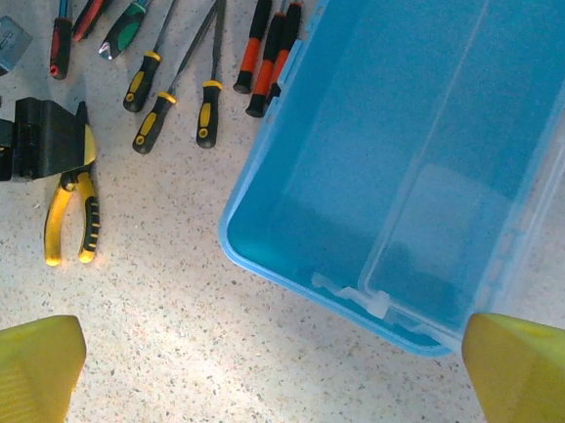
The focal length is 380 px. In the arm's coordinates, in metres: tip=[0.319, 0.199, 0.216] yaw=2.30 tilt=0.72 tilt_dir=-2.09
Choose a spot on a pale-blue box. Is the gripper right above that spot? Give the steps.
Pale-blue box: at (270, 130)
Spot straight below the gripper: (335, 301)
Offset right in the picture ≈ -0.037 m
Offset up in the picture ≈ 0.108 m
Picture right, in the arm's axes = (cos(yaw), sin(yaw)) = (cos(2.30), sin(2.30)) = (-0.666, 0.746)
Picture up, in the arm's axes = (-sin(yaw), cos(yaw)) = (-0.746, -0.666)
Move = offset right × picture right + offset up × picture up = -0.037 × (-0.666, 0.746) + 0.108 × (-0.746, -0.666) = (-0.056, -0.100) m
Goal = tip + move = (0.319, 0.199) + (-0.056, -0.100) = (0.263, 0.099) m
Distance to move = √((-0.056)² + (-0.100)²) = 0.115 m
Lined up (within 0.02 m)? 0.115 ≥ 0.02, so no
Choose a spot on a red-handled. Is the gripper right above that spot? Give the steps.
Red-handled: at (61, 23)
Spot straight below the gripper: (335, 301)
Offset right in the picture ≈ -0.279 m
Offset up in the picture ≈ 0.279 m
Picture right, in the arm's axes = (cos(yaw), sin(yaw)) = (cos(2.30), sin(2.30)) = (-0.666, 0.746)
Picture up, in the arm's axes = (-sin(yaw), cos(yaw)) = (-0.746, -0.666)
Move = offset right × picture right + offset up × picture up = -0.279 × (-0.666, 0.746) + 0.279 × (-0.746, -0.666) = (-0.022, -0.394) m
Goal = tip + move = (0.319, 0.199) + (-0.022, -0.394) = (0.297, -0.195) m
Distance to move = √((-0.022)² + (-0.394)²) = 0.395 m
Lined up (within 0.02 m)? 0.395 ≥ 0.02, so no
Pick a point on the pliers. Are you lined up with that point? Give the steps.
Pliers: at (56, 220)
Spot straight below the gripper: (335, 301)
Offset right in the picture ≈ -0.270 m
Offset up in the picture ≈ 0.070 m
Picture right, in the arm's axes = (cos(yaw), sin(yaw)) = (cos(2.30), sin(2.30)) = (-0.666, 0.746)
Picture up, in the arm's axes = (-sin(yaw), cos(yaw)) = (-0.746, -0.666)
Move = offset right × picture right + offset up × picture up = -0.270 × (-0.666, 0.746) + 0.070 × (-0.746, -0.666) = (0.128, -0.248) m
Goal = tip + move = (0.319, 0.199) + (0.128, -0.248) = (0.447, -0.049) m
Distance to move = √(0.128² + (-0.248)²) = 0.279 m
Lined up (within 0.02 m)? 0.279 ≥ 0.02, so no
